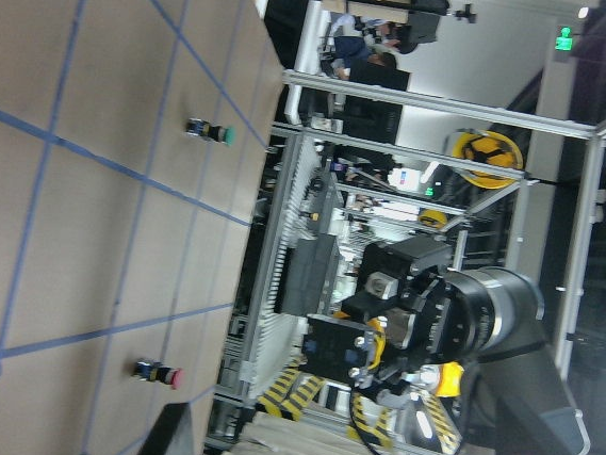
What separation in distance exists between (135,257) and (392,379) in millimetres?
426

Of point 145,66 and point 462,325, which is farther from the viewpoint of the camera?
point 145,66

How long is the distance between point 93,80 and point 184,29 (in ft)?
0.64

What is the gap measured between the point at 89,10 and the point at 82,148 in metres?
0.14

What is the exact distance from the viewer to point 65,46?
1.554 feet

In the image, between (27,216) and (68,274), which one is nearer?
(27,216)

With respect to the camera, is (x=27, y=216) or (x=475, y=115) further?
(x=475, y=115)

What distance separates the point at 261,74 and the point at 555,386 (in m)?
0.75

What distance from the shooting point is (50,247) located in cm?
51.8

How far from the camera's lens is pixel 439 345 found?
15.53 inches

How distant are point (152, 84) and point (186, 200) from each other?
21.4 centimetres

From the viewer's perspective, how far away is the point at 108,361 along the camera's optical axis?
2.207 ft

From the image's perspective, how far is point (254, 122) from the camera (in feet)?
3.23

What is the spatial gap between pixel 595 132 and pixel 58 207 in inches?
47.88

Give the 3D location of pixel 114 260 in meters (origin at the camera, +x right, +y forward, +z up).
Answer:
(-0.242, 0.633, -0.042)

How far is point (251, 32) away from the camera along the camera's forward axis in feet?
2.88

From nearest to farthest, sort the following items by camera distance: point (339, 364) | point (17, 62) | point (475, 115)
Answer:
point (339, 364) → point (17, 62) → point (475, 115)

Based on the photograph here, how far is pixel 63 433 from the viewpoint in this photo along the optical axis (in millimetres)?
612

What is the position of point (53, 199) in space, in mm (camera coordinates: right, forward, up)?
(-256, 506, 28)

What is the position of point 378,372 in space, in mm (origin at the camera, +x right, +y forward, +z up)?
(59, 382, -112)

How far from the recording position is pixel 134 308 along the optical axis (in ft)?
2.33

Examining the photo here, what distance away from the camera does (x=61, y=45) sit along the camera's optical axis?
46.9cm

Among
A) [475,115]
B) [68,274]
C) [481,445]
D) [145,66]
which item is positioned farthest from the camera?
[475,115]
